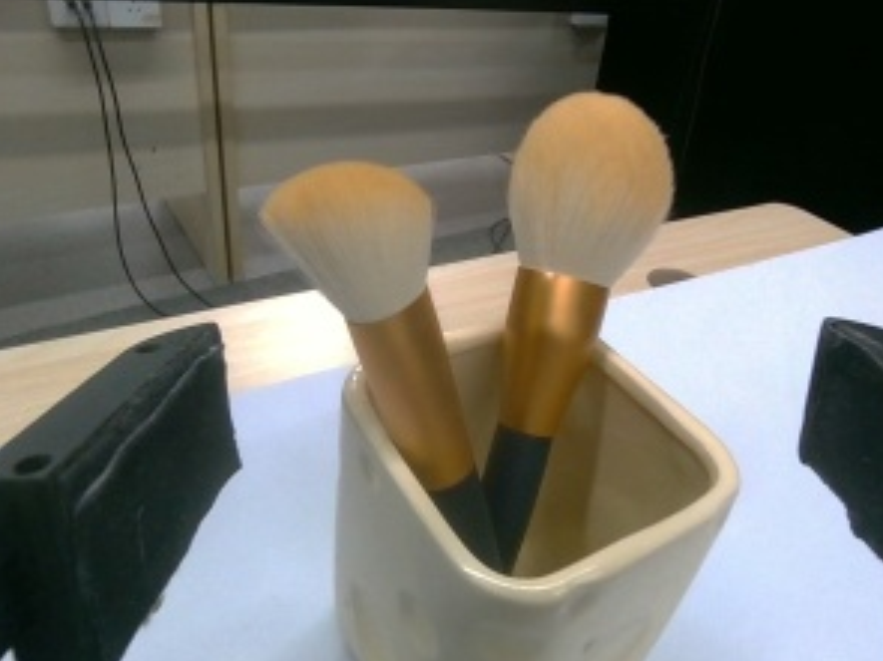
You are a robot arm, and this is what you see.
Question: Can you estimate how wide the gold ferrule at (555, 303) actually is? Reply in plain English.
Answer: My estimate is 2.3 cm.

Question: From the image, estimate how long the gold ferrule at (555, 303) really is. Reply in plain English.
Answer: Around 4.4 cm, longest side.

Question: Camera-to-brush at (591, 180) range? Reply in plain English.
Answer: About 16.7 cm from the camera.

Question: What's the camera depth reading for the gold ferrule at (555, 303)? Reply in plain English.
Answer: Depth: 17.7 cm.

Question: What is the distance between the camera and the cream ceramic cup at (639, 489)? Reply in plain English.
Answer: Roughly 18.9 cm from the viewpoint.

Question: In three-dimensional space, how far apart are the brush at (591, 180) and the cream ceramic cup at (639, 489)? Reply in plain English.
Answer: Roughly 9.0 cm in a straight line.

